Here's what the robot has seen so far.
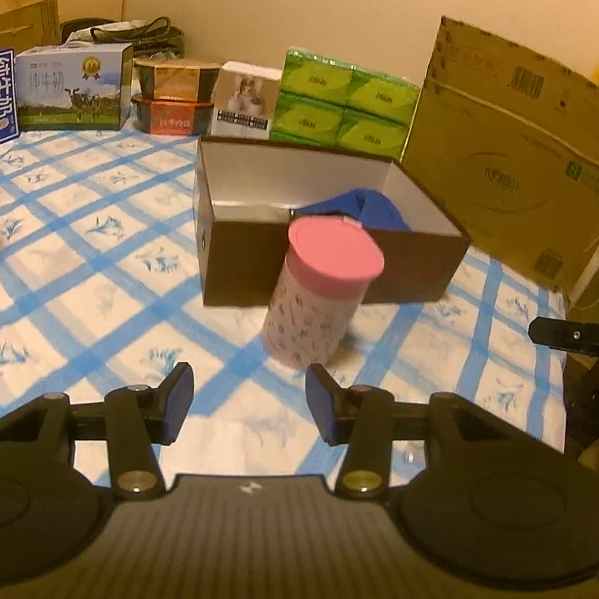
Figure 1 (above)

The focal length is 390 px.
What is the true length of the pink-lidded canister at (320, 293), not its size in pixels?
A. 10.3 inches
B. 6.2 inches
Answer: B
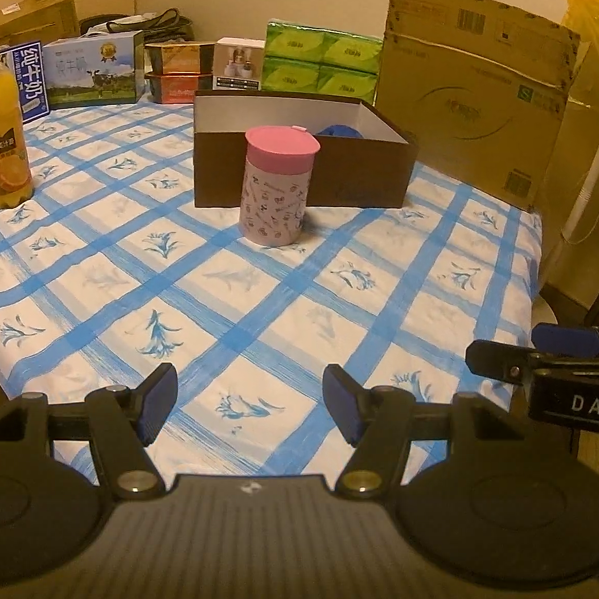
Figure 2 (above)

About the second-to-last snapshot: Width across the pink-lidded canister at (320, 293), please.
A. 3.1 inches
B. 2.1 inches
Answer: A
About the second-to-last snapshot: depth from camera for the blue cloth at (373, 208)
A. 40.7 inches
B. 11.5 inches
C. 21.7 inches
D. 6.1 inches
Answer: C
